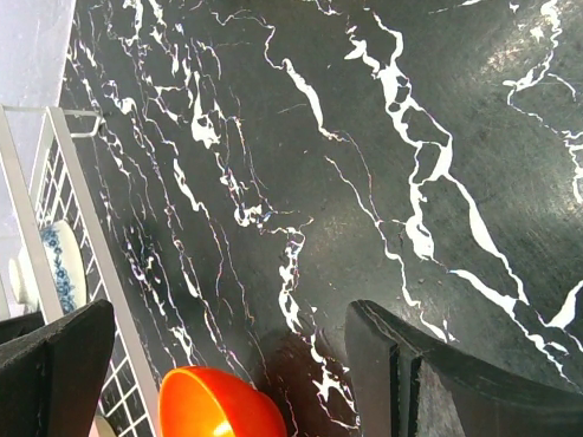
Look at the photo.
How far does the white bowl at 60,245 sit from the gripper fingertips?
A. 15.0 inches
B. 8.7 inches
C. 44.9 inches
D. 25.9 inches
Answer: A.
